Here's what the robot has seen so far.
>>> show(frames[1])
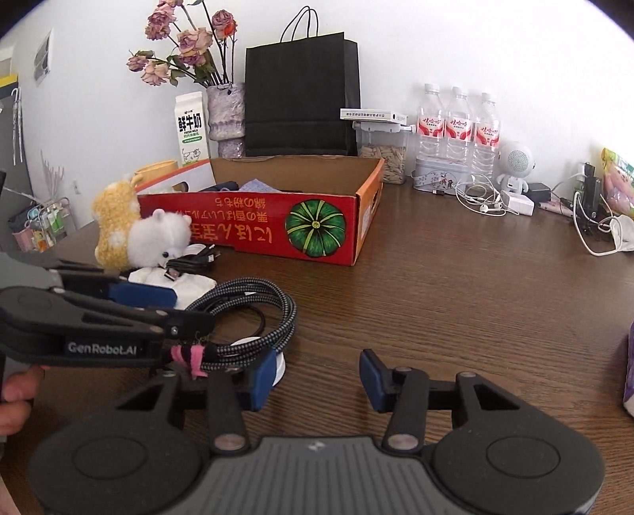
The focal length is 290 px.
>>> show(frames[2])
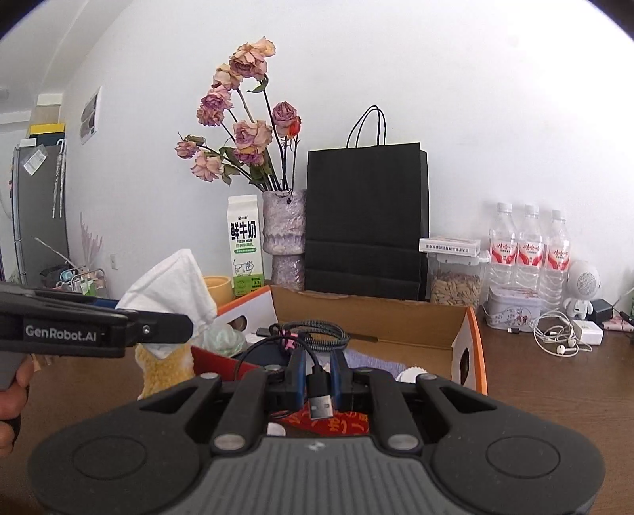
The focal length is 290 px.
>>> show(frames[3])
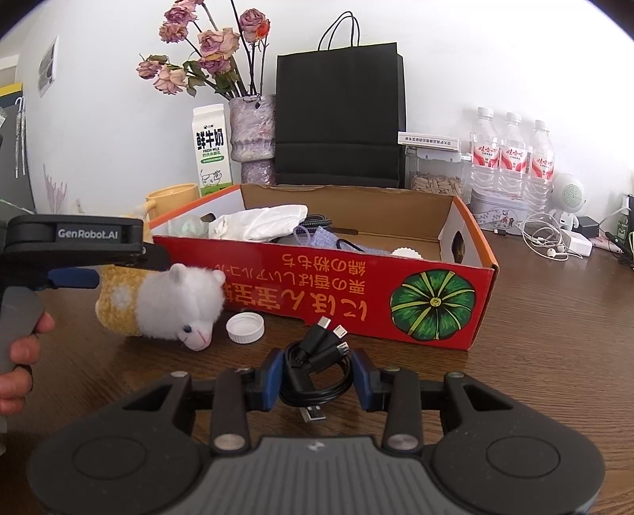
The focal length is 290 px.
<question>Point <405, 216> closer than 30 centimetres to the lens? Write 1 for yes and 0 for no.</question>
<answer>0</answer>
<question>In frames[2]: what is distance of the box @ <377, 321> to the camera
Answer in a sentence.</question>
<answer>Its depth is about 43.9 centimetres.</answer>
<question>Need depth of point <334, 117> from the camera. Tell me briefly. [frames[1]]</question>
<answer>About 53.3 centimetres.</answer>
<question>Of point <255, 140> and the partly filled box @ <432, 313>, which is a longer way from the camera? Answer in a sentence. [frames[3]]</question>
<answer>The more distant is point <255, 140>.</answer>
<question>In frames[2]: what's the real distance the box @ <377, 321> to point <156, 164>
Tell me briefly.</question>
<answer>~109.8 centimetres</answer>
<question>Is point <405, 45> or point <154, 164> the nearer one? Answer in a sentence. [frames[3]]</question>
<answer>That's point <405, 45>.</answer>
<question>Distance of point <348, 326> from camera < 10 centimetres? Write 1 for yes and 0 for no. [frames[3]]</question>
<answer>0</answer>
